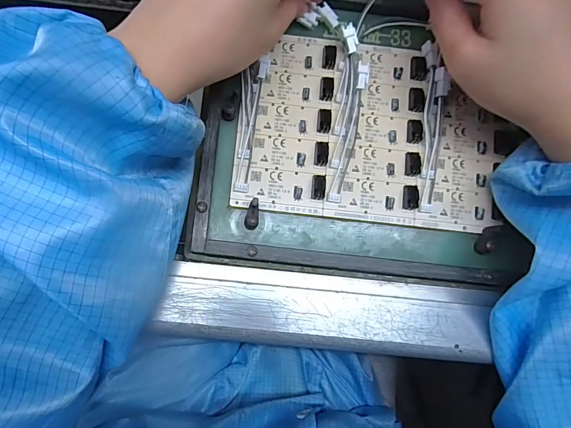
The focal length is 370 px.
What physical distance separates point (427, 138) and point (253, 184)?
12.8 centimetres

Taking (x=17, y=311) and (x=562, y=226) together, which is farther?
(x=562, y=226)

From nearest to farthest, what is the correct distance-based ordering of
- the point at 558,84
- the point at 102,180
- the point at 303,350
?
the point at 102,180 → the point at 558,84 → the point at 303,350

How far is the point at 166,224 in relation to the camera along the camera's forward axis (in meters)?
0.200

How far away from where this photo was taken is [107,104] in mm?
150

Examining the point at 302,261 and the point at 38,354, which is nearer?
the point at 38,354

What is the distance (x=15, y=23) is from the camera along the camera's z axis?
16.5cm

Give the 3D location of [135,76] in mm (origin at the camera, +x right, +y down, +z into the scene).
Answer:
(-69, -63, 165)

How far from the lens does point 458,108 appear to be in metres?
0.291

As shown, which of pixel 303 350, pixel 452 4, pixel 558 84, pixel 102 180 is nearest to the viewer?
pixel 102 180

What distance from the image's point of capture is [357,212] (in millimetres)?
266

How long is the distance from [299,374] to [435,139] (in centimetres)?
30.8

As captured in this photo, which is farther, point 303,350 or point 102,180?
point 303,350

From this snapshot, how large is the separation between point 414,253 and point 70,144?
22.7 centimetres

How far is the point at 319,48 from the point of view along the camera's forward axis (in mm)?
281

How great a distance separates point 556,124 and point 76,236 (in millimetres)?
262

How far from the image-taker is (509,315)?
0.816 feet

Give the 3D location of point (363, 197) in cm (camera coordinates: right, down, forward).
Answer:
(5.4, -1.1, 26.9)

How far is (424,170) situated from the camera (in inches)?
10.86

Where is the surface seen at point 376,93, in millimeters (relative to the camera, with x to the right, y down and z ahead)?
(64, -87, 283)

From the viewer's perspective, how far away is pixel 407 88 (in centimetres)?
28.7

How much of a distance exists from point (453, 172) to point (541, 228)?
0.231ft

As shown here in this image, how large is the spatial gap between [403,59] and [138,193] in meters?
0.219
